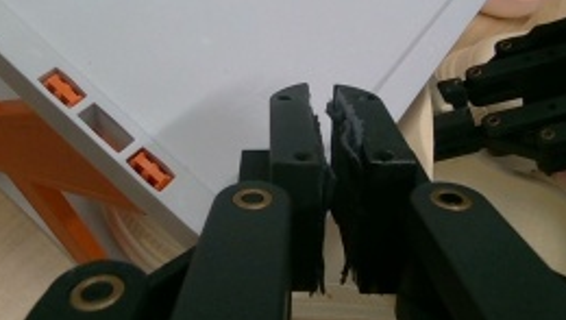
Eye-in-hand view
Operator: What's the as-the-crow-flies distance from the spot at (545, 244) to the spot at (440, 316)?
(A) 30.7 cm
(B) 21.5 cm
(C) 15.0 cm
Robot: A
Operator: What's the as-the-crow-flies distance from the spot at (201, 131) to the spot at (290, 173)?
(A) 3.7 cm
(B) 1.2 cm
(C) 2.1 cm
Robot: A
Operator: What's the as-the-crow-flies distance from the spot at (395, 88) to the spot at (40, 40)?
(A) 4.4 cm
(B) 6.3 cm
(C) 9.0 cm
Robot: C
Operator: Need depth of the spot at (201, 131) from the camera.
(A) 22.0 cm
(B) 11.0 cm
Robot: B
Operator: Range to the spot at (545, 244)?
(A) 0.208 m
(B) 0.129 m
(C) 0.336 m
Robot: C
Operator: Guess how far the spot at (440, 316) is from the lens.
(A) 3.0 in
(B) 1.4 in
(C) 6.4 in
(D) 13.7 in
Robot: A
